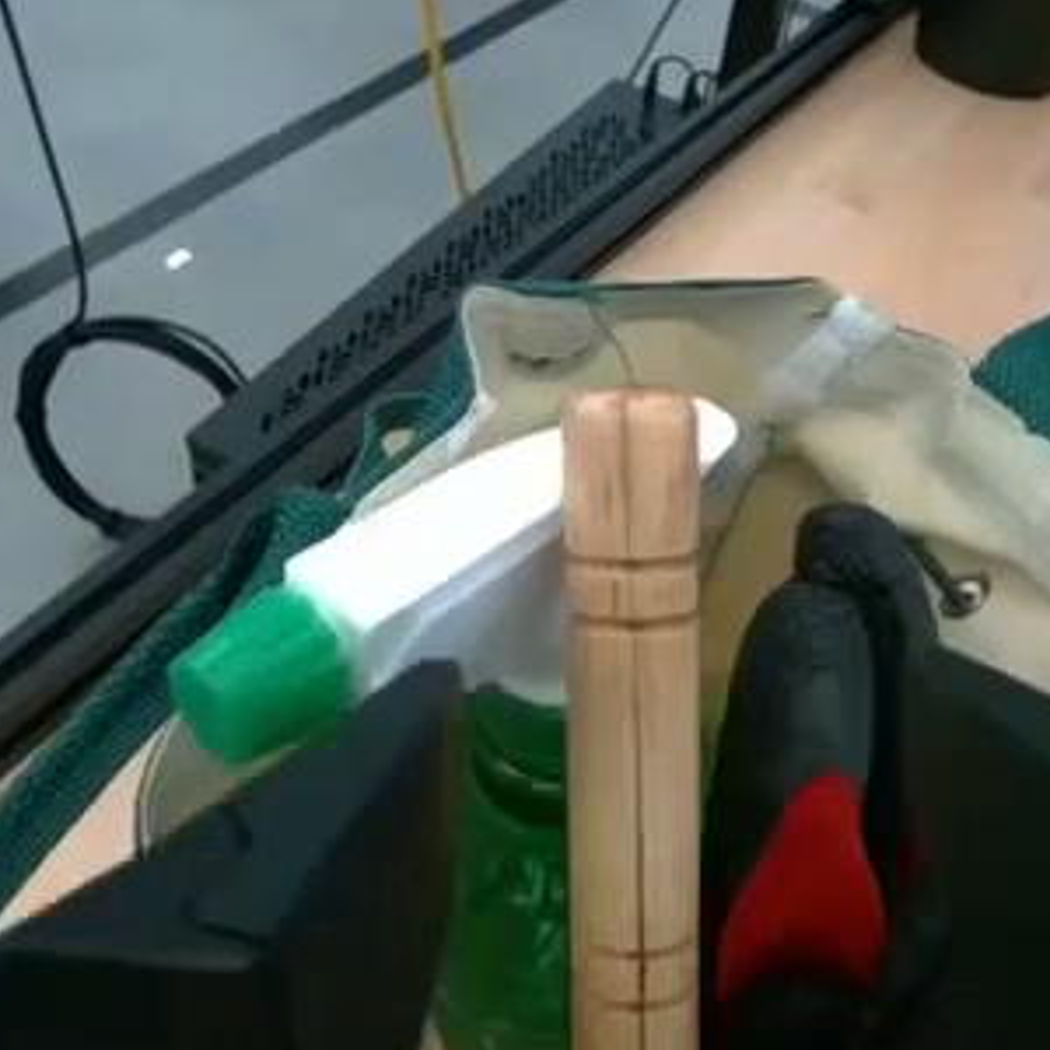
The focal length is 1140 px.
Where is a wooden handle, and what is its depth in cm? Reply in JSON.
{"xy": [624, 428], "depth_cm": 13.4}
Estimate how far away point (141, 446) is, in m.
1.47
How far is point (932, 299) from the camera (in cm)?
44.2
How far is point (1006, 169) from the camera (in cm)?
51.2
